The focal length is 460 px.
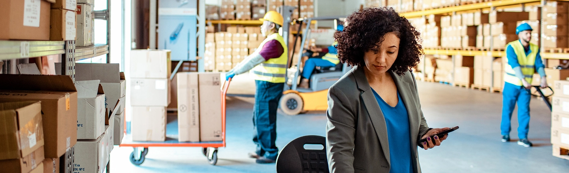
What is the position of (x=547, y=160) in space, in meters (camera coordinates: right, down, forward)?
(2.91, 0.81, 5.10)

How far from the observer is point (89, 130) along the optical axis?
2.29 metres

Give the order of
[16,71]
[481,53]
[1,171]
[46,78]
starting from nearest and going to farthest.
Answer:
1. [1,171]
2. [46,78]
3. [16,71]
4. [481,53]

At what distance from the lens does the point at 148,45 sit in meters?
8.06

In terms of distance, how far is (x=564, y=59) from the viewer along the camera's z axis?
9250 mm

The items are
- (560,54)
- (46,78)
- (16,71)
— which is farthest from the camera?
(560,54)

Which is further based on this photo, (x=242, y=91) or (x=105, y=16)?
(x=242, y=91)

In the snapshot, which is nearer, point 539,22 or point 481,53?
point 539,22

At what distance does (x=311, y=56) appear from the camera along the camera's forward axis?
913cm

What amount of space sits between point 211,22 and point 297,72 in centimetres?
1007

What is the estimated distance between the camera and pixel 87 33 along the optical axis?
2.51m

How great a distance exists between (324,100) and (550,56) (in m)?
4.84

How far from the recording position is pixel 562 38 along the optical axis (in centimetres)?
905

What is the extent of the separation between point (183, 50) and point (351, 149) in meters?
6.59

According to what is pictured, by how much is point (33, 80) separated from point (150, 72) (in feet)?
9.51

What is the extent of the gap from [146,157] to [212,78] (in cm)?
122

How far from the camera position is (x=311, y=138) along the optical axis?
82.7 inches

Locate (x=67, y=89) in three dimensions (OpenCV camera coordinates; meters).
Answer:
(-0.84, 0.01, 1.79)

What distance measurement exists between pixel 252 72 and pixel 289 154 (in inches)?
110

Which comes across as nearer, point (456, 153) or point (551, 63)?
point (456, 153)

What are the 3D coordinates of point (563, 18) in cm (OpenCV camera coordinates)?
(542, -132, 895)

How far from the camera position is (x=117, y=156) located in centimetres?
507

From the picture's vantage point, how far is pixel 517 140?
19.9 feet
